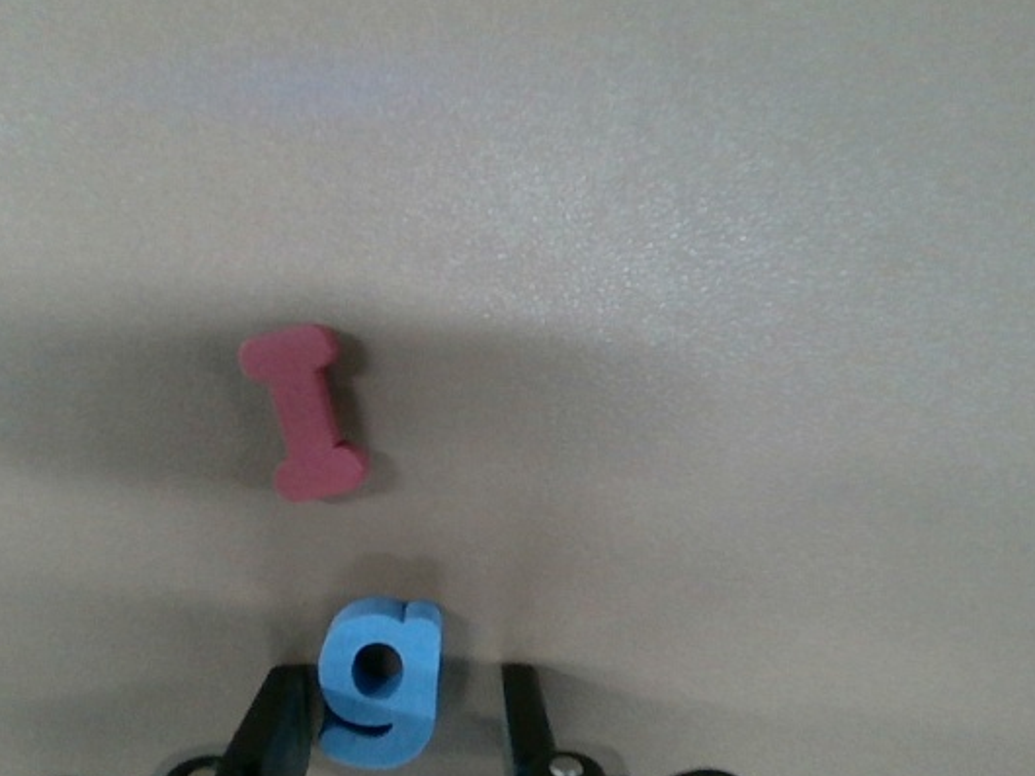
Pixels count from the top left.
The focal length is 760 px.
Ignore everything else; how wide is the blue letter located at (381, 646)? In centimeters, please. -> 2.3 cm
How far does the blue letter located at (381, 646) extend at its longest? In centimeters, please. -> 3.3 cm
